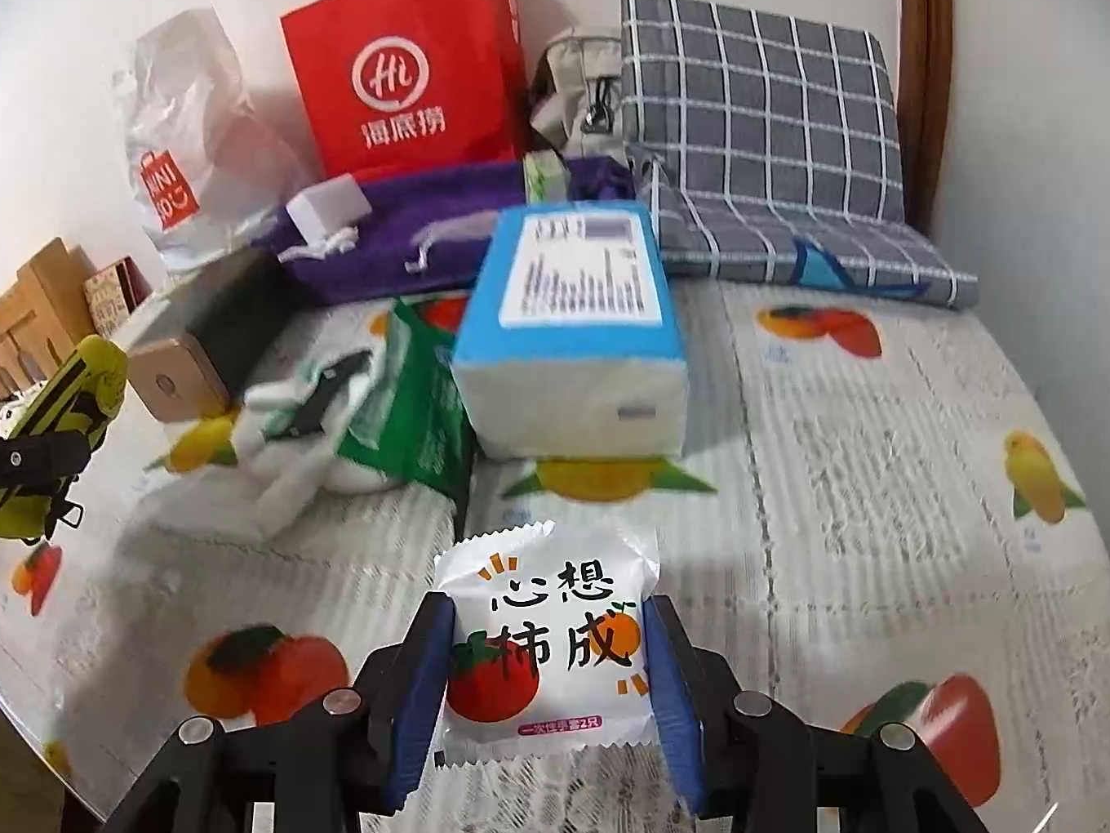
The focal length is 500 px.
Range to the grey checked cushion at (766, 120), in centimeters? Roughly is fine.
That's 33 cm.

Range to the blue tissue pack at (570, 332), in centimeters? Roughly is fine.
That's 18 cm.

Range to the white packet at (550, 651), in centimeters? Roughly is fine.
That's 11 cm.

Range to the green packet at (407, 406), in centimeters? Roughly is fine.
That's 21 cm.

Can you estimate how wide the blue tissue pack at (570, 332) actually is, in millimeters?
It measures about 86 mm.

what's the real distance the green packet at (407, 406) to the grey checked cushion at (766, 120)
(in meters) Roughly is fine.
~0.39 m

